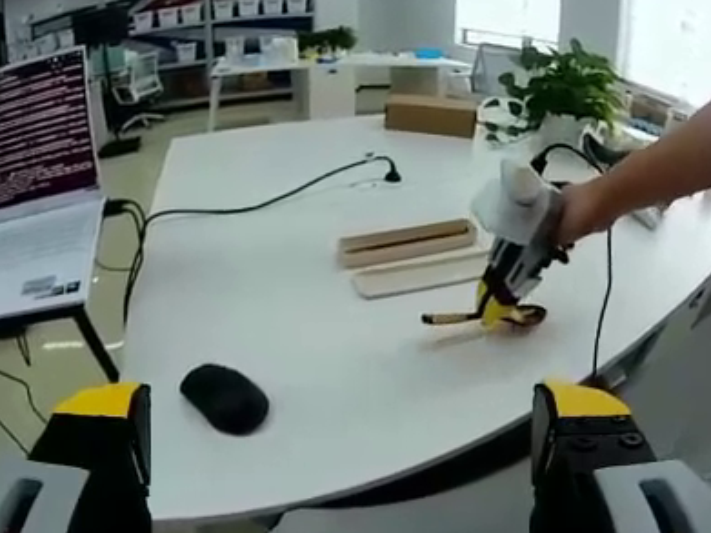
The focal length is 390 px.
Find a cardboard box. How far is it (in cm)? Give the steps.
Position in the image: (424, 115)
Opposite edges: (385, 110), (476, 119)
Apparent span = sqrt((476 - 385)**2 + (119 - 110)**2) = 91 px
Physical span ~ 29.0 cm
Depth = focal length * physical span / apparent span = 390 * 29.0 / 91 = 124.3 cm
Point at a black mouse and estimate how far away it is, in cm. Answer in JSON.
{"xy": [220, 393], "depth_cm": 33.9}
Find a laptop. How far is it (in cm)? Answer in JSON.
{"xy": [48, 206], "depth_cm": 48.8}
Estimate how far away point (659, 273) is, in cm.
54.4
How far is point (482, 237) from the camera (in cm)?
65.8
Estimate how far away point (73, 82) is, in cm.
45.7
